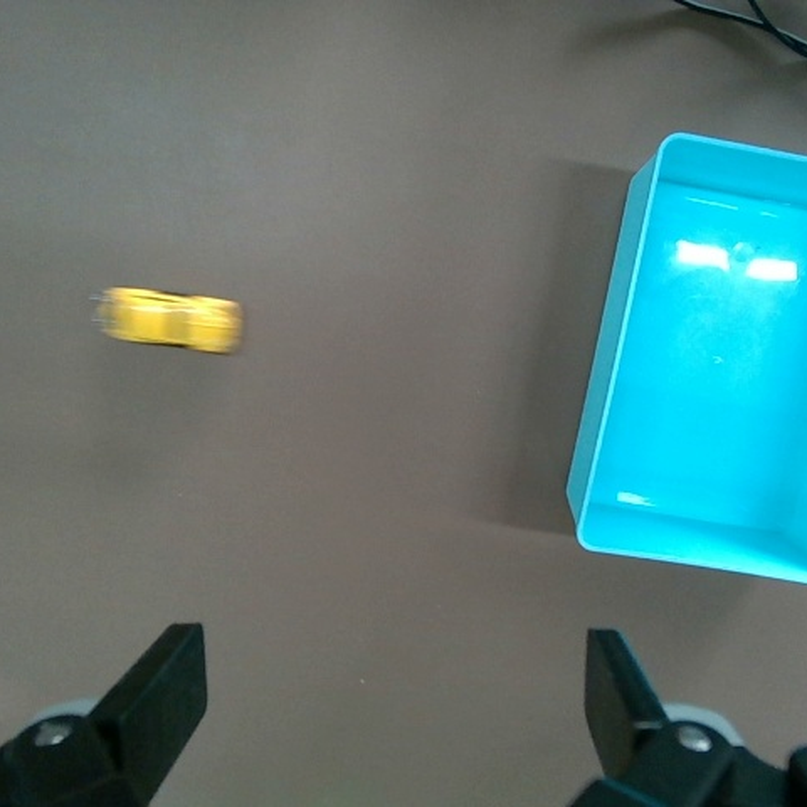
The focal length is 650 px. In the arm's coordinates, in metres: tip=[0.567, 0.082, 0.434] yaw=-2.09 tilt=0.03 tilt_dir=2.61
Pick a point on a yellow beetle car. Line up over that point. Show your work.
Yellow beetle car: pixel (131, 315)
Going straight down, the gripper lands at: (428, 403)
Offset right in the picture ≈ -0.234 m
Offset up in the picture ≈ 0.084 m
Picture right, in the arm's axes = (cos(yaw), sin(yaw)) = (cos(-2.09), sin(-2.09)) = (-0.496, -0.868)
Picture up, in the arm's axes = (-sin(yaw), cos(yaw)) = (0.868, -0.496)
Move = offset right · picture right + offset up · picture up = -0.234 · (-0.496, -0.868) + 0.084 · (0.868, -0.496) = (0.189, 0.161) m
Target = tip + move = (0.567, 0.082) + (0.189, 0.161) = (0.756, 0.243) m
Length of the move = √(0.189² + 0.161²) = 0.248 m
Already lined up (within 0.02 m)? 0.248 ≥ 0.02, so no
